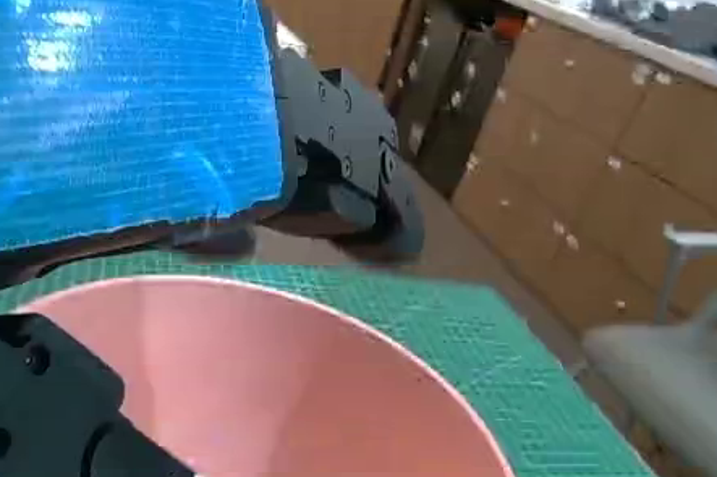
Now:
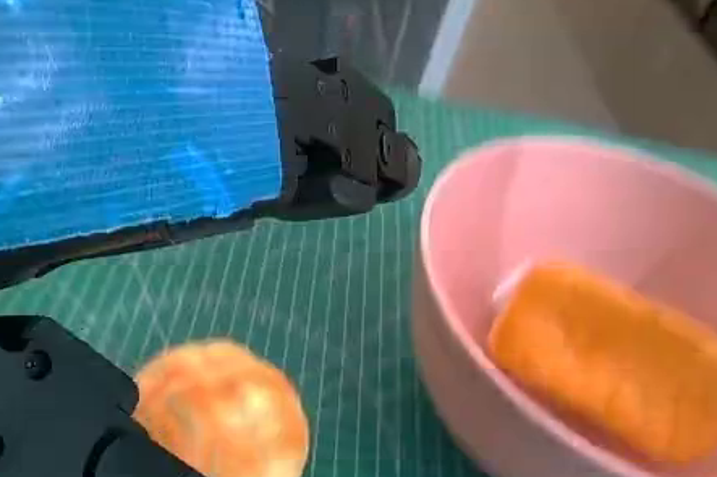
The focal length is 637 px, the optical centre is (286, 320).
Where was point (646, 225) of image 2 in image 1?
[298, 360]
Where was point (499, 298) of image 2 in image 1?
hidden
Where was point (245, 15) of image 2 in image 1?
moved
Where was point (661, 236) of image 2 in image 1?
[315, 370]
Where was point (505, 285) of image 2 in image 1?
hidden
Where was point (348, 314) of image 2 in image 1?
out of view
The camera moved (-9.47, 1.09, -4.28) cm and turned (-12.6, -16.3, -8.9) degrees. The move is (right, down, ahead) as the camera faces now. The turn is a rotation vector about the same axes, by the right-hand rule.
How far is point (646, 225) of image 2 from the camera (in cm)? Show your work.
Same point in image 1: (298, 360)
Lens distortion: small
With the camera's turn undone = (298, 360) rotated by (12.6, 16.3, 8.9) degrees = (491, 233)
Shift in x = 491 - 646 = -155 px
Pixels from centre = 491 - 286 = 205 px
Depth = (focal length * move right - pixels from centre * move ahead) / shift = (637 * (-9.47) - 205 * (-4.28)) / (-155) = (-6032.39 - (-877.4)) / (-155) = -5154.99 / (-155) = 33.3 cm
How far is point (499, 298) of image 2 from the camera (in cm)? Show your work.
Same point in image 1: hidden, so can't triangulate
Depth by eye ≈ 32.6 cm
